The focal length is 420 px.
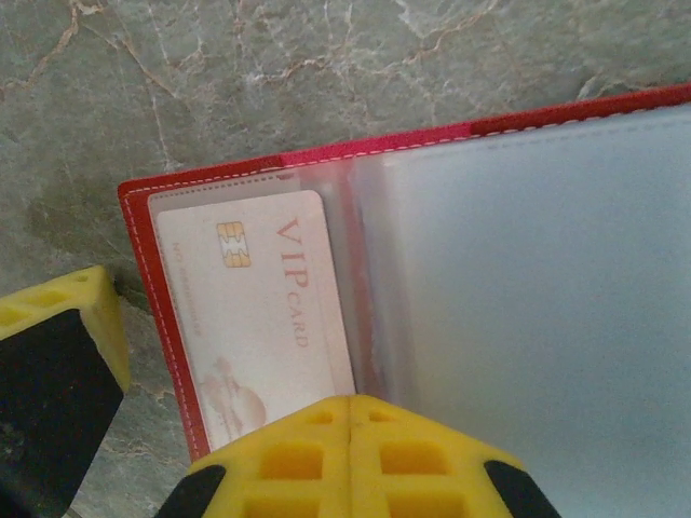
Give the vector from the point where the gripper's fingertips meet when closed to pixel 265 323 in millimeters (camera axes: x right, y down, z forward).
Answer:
(-22, -18, 14)

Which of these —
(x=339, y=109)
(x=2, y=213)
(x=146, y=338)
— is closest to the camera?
(x=339, y=109)

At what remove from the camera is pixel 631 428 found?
0.077 m

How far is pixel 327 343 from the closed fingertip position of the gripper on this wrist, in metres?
0.017

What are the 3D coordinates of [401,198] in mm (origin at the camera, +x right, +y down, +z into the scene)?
(10, -11, 84)

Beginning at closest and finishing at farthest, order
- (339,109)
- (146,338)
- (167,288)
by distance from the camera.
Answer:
(339,109) → (167,288) → (146,338)

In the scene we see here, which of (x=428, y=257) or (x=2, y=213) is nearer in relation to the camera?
(x=428, y=257)

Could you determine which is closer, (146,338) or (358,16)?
(358,16)

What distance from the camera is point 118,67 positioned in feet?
0.389

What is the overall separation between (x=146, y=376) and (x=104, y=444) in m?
0.062

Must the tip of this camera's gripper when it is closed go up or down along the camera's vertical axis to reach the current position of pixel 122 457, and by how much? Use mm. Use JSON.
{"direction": "down", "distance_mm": 53}

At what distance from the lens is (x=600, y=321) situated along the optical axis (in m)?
0.074

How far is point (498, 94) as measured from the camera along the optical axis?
0.075 meters

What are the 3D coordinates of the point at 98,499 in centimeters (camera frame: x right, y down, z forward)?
(-12.4, 12.1, 20.7)

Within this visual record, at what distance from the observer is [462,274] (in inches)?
3.22

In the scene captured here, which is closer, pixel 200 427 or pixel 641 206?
pixel 641 206

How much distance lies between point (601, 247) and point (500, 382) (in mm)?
33

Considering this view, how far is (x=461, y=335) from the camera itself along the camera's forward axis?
8.5 cm

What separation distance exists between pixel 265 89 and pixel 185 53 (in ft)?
0.087

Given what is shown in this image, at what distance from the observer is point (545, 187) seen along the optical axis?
0.072m

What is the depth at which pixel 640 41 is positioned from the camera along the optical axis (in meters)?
0.064

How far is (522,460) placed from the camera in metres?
0.088

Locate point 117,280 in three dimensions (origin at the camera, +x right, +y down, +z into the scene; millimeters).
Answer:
(-81, 9, 147)

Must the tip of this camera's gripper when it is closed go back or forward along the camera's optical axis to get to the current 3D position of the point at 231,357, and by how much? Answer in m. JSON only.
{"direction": "forward", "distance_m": 0.023}

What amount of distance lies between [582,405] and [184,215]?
0.334 feet

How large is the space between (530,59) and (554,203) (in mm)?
25
